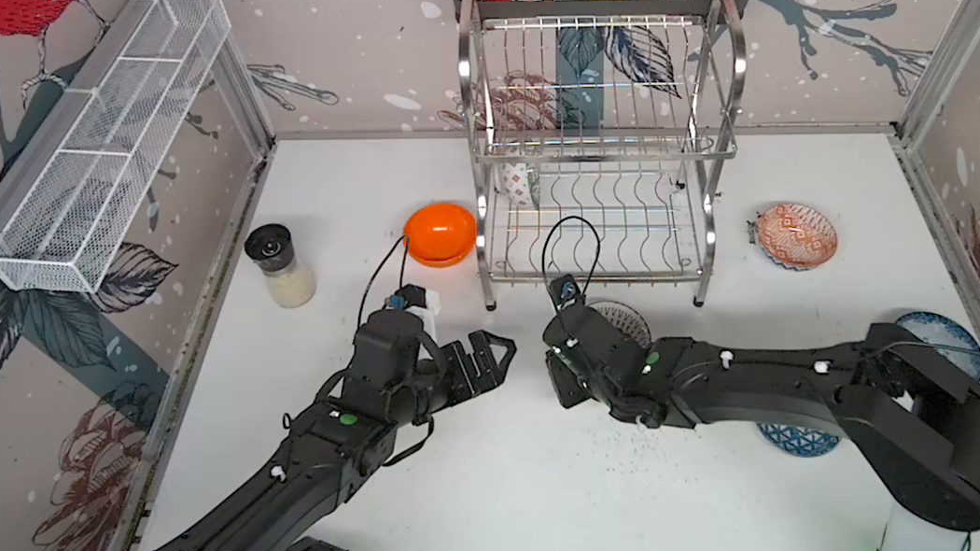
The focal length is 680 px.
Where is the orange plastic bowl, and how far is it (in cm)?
(440, 234), 105.7 cm
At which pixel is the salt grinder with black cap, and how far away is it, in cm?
(272, 250), 94.2 cm
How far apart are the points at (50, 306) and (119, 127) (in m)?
0.219
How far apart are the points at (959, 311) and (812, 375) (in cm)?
63.1
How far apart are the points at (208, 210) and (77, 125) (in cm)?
41.3
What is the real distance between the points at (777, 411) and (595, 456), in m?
0.369
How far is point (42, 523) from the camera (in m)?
0.744
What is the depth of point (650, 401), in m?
0.657
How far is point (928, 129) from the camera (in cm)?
125.4
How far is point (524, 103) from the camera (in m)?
1.260
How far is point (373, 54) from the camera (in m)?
1.185
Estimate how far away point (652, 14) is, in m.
0.927
